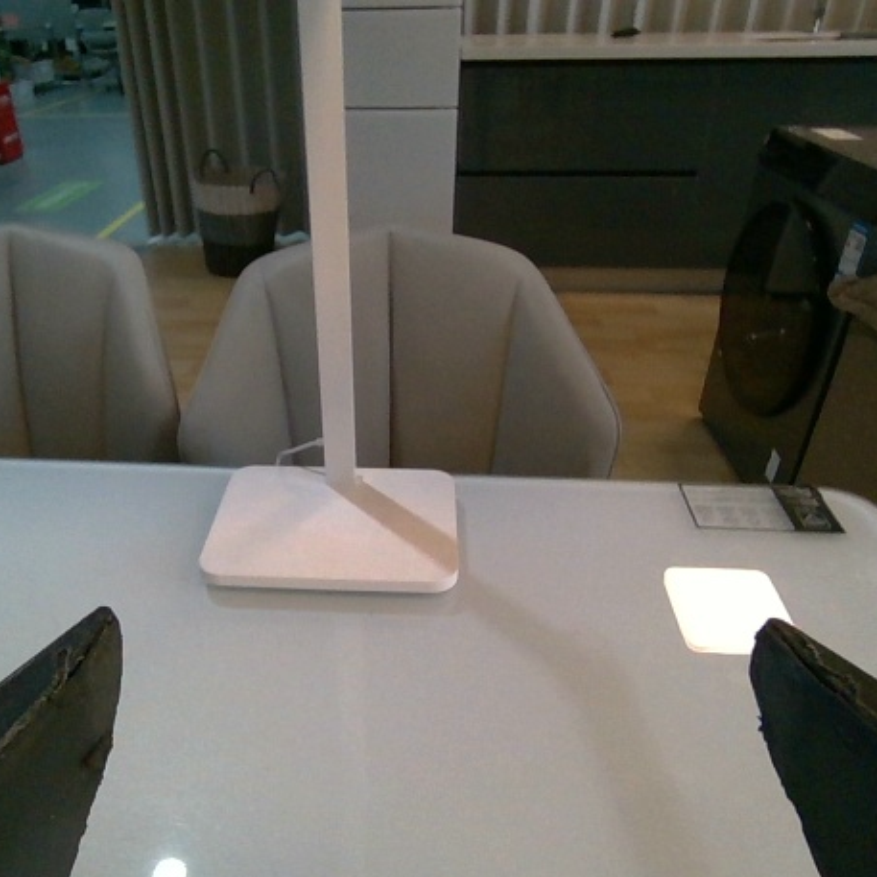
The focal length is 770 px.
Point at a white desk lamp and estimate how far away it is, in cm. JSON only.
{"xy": [354, 528], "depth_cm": 68.3}
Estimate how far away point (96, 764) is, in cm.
9.1
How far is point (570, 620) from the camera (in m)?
0.613
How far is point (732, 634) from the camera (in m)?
0.600
